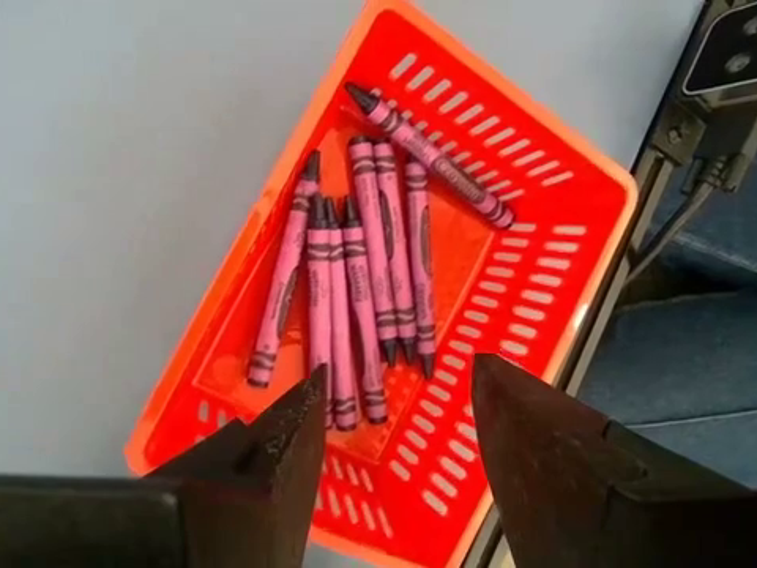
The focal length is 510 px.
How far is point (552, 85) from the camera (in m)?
0.23
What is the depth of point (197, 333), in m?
0.14
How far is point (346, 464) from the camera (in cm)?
20.2
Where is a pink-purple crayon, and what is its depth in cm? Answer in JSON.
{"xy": [292, 245], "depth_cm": 18.7}
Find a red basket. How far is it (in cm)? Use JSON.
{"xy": [404, 496], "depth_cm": 19.0}
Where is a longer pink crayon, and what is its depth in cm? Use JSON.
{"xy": [384, 149], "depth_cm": 19.4}
